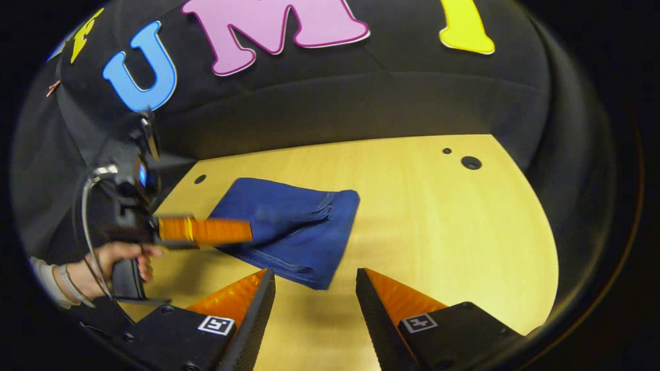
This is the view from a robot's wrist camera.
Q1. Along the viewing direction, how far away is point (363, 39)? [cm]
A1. It's about 30.4 cm away.

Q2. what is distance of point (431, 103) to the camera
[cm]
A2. About 43.1 cm.

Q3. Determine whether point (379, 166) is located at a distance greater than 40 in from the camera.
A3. no

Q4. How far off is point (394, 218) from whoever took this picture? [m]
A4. I'd say 0.382 m.

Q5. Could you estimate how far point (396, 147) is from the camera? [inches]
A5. The camera is 20.9 in from point (396, 147).

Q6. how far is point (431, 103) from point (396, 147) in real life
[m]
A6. It comes to 0.170 m.

